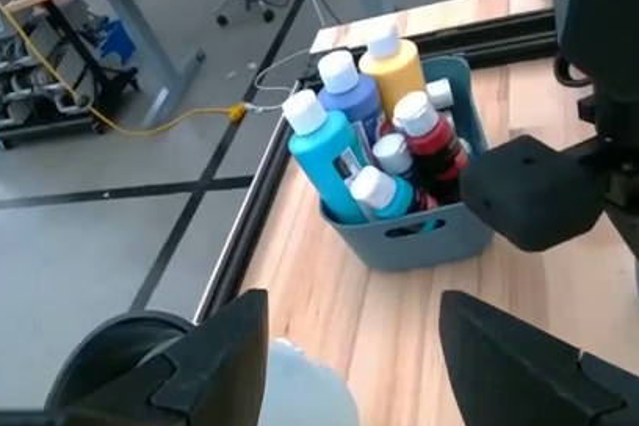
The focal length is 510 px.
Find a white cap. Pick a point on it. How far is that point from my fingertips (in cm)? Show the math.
Where the fingertips would meet: pixel (358, 317), depth: about 11.0 cm
White cap: pixel (335, 66), depth: about 39.0 cm
Ahead = object depth - fingertip depth = 39.0 - 11.0 = 28.0 cm
Right of the fingertips: about 0.9 cm
Down from the fingertips: about -14.4 cm
Straight-line distance = sqrt(ahead^2 + right^2 + down^2) = sqrt(28.0^2 + 0.9^2 + (-14.4)^2) = 31.5 cm
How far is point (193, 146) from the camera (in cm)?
243.0
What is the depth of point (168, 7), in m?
3.85
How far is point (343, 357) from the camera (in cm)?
40.7
